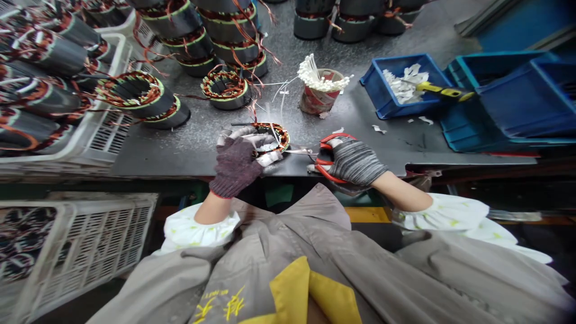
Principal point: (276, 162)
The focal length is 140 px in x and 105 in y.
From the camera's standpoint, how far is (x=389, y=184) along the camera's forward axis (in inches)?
10.05

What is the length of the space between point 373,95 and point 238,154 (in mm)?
427

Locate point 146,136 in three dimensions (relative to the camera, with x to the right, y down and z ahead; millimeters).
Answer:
(-354, -93, 389)

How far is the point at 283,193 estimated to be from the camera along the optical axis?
728 millimetres

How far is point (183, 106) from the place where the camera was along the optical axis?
1.358ft

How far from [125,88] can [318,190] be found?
0.65 m

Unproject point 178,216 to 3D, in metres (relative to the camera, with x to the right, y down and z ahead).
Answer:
(-0.190, 0.141, 0.279)

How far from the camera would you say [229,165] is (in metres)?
0.23

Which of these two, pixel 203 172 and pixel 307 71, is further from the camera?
pixel 203 172

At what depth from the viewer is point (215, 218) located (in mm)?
259

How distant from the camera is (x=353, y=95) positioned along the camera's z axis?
16.34 inches

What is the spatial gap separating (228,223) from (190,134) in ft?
1.01

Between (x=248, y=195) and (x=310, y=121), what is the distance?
0.61 meters

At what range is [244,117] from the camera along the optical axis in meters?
0.39

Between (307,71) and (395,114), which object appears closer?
(307,71)

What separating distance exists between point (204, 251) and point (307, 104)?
0.44 metres

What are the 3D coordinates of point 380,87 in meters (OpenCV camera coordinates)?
(0.262, -0.247, 0.357)

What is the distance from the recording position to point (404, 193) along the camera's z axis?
0.25 meters

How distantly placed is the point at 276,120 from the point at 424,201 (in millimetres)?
379

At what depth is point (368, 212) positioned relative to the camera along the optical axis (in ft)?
3.21
